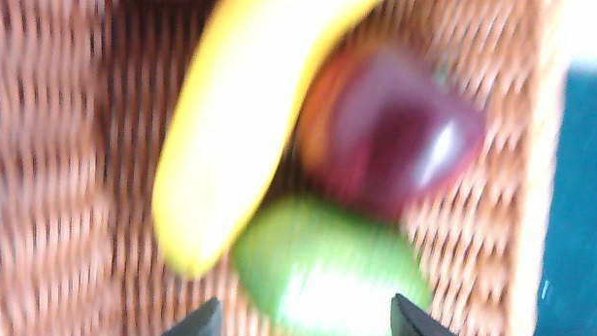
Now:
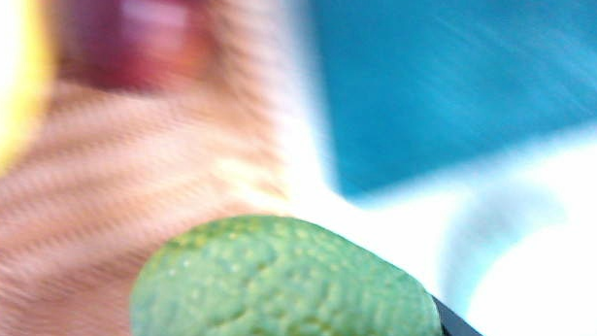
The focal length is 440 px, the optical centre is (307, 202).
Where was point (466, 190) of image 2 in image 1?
out of view
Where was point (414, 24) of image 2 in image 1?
out of view
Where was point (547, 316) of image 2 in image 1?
out of view
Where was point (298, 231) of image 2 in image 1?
moved
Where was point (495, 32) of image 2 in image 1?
out of view
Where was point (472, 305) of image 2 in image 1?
out of view
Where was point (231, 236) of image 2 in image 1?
moved
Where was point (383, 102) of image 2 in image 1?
[578, 248]
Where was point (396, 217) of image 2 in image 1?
out of view
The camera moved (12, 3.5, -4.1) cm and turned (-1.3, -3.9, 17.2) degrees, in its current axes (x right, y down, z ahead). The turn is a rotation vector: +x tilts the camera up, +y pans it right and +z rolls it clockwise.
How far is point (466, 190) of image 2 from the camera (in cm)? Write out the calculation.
Same point in image 1: out of view, so can't triangulate
Estimated depth ≈ 30.6 cm
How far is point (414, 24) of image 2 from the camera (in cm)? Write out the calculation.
Same point in image 1: out of view, so can't triangulate
Estimated depth ≈ 27.2 cm
